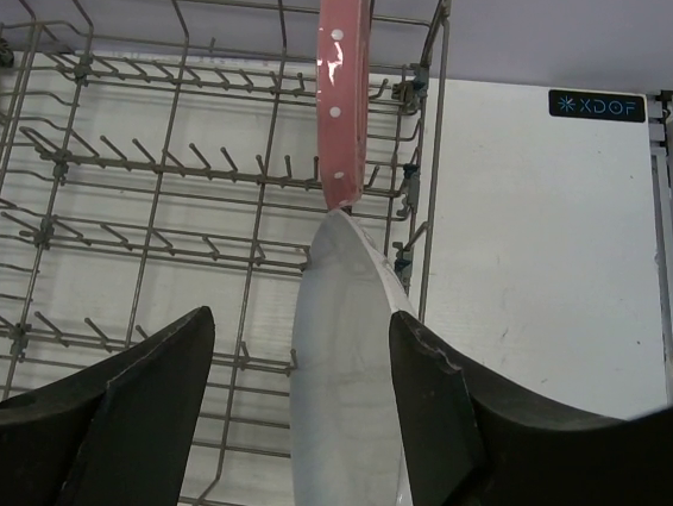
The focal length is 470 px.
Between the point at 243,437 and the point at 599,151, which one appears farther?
the point at 599,151

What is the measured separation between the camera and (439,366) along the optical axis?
95 mm

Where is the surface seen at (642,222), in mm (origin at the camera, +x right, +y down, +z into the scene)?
(334, -33, 517)

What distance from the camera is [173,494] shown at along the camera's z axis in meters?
0.107

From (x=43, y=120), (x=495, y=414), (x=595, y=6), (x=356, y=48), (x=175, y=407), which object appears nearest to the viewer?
(x=495, y=414)

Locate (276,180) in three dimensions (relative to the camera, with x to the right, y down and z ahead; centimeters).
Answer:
(-6.3, -7.6, 48.9)

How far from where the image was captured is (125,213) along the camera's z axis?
49.0 centimetres

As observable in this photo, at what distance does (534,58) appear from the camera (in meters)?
0.517

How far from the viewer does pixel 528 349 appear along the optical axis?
0.483 metres

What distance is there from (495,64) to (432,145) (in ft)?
0.375

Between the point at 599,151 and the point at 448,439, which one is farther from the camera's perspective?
the point at 599,151

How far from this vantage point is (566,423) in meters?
0.061

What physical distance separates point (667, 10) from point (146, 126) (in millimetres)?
526

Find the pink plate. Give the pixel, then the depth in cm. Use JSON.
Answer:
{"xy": [340, 82], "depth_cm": 30.3}

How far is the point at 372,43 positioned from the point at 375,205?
17.0 cm

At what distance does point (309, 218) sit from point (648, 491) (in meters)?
0.463

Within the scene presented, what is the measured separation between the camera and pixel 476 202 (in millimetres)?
517

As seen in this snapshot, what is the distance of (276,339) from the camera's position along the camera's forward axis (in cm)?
46.7
